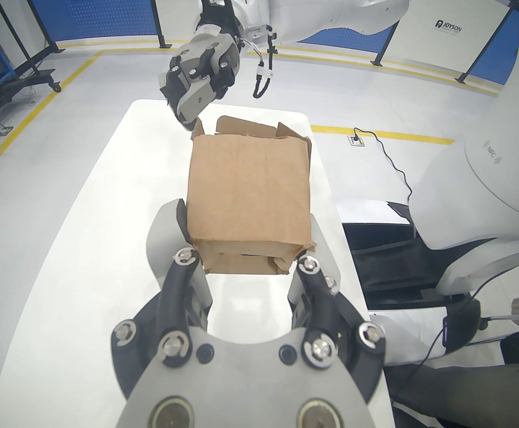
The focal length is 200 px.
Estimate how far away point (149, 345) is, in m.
0.071
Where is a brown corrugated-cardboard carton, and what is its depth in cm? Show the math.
Pixel: (249, 185)
Edge pixels: (187, 195), (309, 195)
Size in the image = 309 - 187 = 122 px
Actual size ≈ 7.2 cm
Distance = focal length * actual size / size in the image = 200 * 7.2 / 122 = 11.8 cm
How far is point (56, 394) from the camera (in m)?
0.231
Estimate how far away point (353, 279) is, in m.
0.376
